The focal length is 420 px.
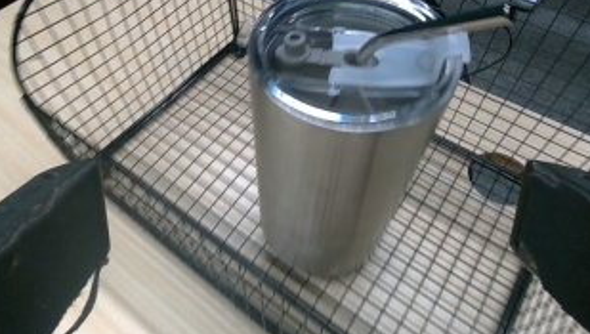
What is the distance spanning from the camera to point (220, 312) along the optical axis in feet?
0.922

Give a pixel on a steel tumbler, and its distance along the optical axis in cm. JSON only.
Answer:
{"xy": [344, 151], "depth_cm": 17.3}

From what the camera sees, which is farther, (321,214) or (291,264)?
(291,264)

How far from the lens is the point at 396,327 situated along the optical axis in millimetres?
276

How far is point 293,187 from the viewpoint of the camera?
208 mm

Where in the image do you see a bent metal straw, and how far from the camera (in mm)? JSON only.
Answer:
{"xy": [428, 27], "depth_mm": 154}

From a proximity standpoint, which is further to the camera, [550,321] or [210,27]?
[210,27]

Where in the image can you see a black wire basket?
[144,37]

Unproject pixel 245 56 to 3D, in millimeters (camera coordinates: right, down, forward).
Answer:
(-51, -113, 417)

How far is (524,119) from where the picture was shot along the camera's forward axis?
371 mm

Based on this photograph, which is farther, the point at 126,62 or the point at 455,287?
the point at 126,62

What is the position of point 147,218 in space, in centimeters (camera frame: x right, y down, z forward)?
(-11.2, 3.9, 31.3)

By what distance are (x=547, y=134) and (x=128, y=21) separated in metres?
0.438

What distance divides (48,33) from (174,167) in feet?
0.819

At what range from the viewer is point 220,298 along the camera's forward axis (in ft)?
0.936

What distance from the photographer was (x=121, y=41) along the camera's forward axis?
17.22 inches

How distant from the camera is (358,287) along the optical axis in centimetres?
28.9

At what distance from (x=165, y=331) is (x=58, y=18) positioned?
1.261ft

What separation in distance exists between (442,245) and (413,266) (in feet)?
0.091

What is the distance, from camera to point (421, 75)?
0.567 ft
